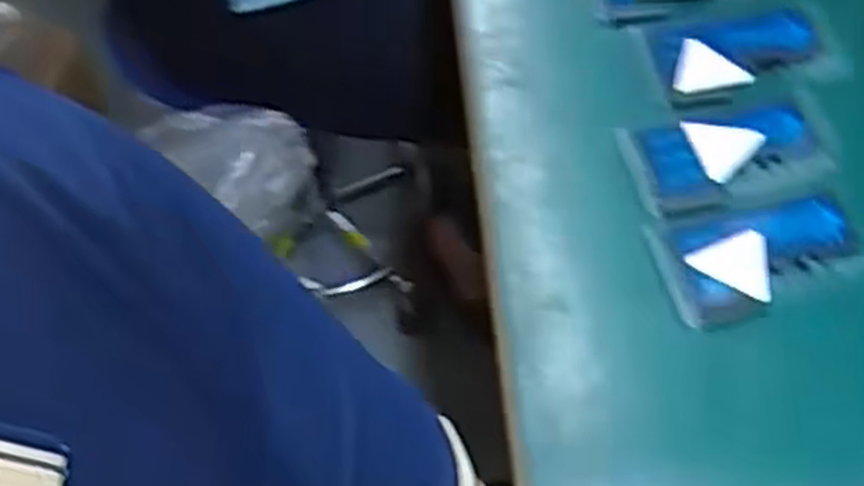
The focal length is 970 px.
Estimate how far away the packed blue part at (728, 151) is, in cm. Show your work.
Endpoints: (638, 178), (816, 130)
Actual size ≈ 11.3 cm
Size in pixels = √((816 - 638)² + (178 - 130)²) = 184 px
Distance = focal length × actual size / size in pixels = 970 × 11.3 / 184 = 59.6 cm
